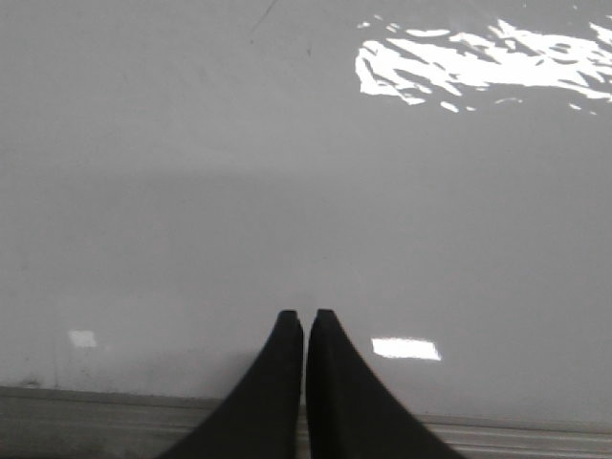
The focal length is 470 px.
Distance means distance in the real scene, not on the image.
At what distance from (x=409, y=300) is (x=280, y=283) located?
0.042 meters

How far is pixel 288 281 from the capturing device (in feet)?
0.512

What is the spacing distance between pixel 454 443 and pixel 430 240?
2.33 inches

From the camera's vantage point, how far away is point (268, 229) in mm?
160

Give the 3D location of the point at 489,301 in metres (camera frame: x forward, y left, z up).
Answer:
(0.151, -0.058, -0.029)

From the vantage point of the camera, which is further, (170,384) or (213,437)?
(170,384)

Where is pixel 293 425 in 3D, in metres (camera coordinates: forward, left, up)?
(0.071, 0.002, -0.032)

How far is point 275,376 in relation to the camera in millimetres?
82

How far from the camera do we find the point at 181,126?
0.167 m

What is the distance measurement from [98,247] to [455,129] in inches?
5.03

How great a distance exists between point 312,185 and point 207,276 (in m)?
0.047

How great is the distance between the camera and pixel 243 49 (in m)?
0.171

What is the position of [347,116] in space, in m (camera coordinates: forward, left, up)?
(0.166, -0.014, 0.033)

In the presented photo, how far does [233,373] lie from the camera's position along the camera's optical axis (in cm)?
14.9

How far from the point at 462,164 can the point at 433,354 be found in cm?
6.3

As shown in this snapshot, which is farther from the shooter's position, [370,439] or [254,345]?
[254,345]

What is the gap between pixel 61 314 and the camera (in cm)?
15.4

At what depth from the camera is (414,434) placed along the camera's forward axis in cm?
6.7

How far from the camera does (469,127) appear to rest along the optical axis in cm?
16.3

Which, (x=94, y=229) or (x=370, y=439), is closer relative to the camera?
(x=370, y=439)

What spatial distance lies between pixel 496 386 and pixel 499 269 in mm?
36
